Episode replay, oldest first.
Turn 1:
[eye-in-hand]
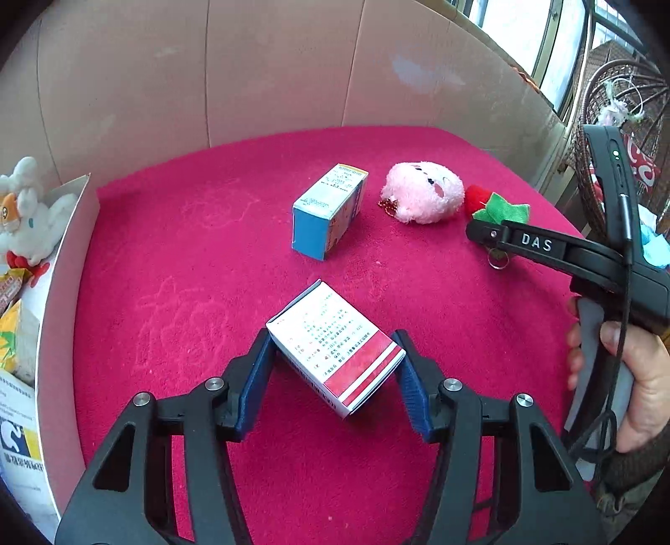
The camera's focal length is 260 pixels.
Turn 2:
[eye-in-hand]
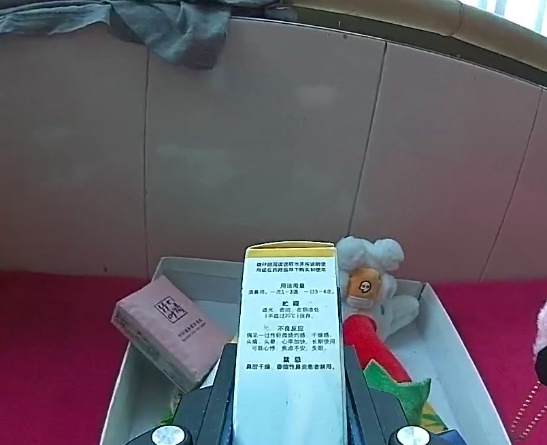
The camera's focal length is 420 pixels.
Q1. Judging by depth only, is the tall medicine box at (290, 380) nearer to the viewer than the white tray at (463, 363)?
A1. Yes

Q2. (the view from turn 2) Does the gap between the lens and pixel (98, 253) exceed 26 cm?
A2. Yes

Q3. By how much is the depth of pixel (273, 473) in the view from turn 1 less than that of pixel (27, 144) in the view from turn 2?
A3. 22.2 cm

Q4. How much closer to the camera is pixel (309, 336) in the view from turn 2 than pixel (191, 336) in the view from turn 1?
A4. 3.2 cm

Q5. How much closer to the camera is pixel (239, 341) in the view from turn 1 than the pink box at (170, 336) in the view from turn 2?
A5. 12.1 cm

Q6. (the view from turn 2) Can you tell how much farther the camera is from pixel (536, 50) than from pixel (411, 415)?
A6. Roughly 18.8 cm

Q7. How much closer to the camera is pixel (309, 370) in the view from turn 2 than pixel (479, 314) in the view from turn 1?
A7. 7.5 cm

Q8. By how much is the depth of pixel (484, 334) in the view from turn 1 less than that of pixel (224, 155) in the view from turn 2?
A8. 19.8 cm

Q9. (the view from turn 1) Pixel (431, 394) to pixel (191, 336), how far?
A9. Roughly 12.2 cm

